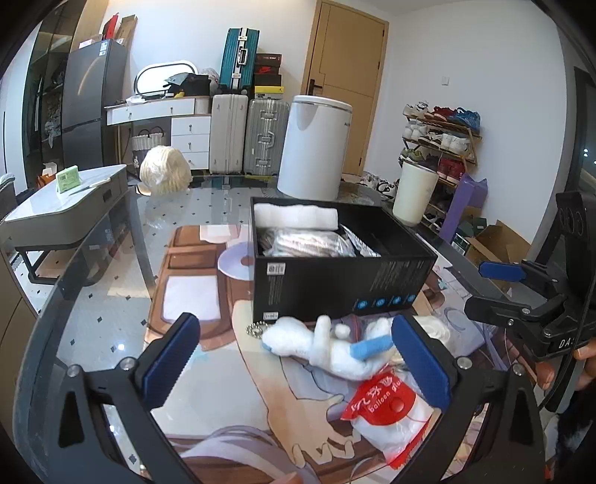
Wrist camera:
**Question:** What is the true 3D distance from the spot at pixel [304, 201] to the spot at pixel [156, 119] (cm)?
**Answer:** approximately 209 centimeters

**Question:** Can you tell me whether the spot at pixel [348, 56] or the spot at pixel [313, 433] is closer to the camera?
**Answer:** the spot at pixel [313, 433]

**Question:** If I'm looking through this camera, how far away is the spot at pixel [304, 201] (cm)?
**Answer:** approximately 26 centimeters

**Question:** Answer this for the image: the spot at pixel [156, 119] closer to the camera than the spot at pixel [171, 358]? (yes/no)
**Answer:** no

